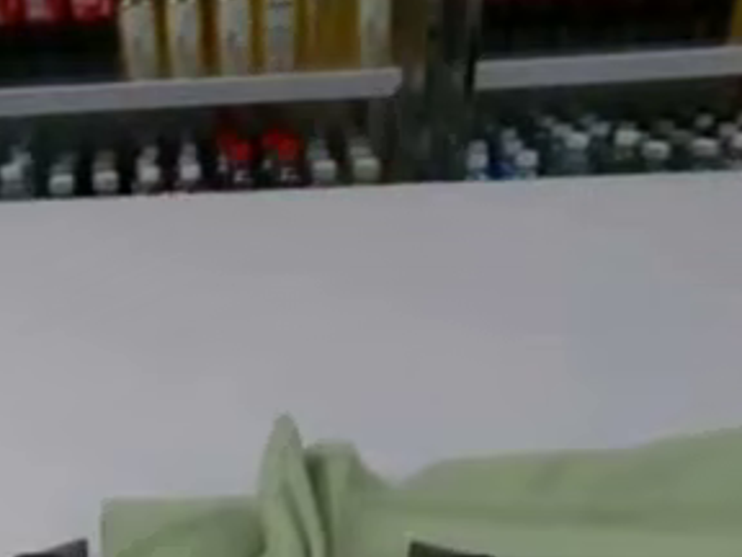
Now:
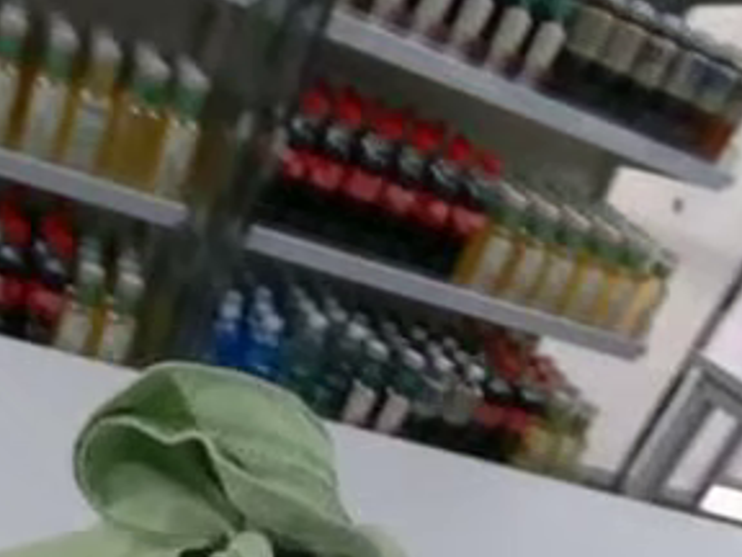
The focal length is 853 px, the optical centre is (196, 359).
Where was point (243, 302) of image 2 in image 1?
[489, 150]
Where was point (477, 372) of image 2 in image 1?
out of view
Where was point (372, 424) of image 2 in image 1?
hidden
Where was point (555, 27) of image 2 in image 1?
out of view
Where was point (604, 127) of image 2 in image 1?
out of view
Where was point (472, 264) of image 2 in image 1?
out of view
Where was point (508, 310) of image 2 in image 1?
out of view
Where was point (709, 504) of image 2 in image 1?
out of view
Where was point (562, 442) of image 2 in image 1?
out of view
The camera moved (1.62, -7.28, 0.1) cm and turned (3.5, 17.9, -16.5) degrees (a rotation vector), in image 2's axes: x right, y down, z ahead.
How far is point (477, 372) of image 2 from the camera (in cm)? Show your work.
In image 1: out of view, so can't triangulate
Depth ≈ 164.3 cm
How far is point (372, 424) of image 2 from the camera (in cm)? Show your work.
In image 1: hidden, so can't triangulate
Depth ≈ 163.3 cm
